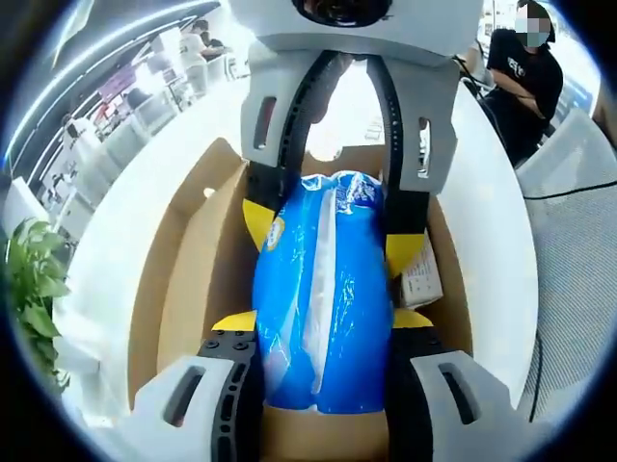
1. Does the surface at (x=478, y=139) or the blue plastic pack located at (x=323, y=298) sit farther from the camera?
The surface at (x=478, y=139), by depth.
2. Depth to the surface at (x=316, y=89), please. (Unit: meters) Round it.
0.08 meters.
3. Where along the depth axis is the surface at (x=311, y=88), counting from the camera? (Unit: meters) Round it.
Maybe 0.08 meters.
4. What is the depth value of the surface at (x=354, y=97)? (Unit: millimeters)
The depth is 422 millimeters.
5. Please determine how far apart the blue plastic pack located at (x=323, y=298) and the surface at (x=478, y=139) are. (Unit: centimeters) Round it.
I'd say 44 centimeters.
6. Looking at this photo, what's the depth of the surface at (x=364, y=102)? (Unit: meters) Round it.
The depth is 0.40 meters.
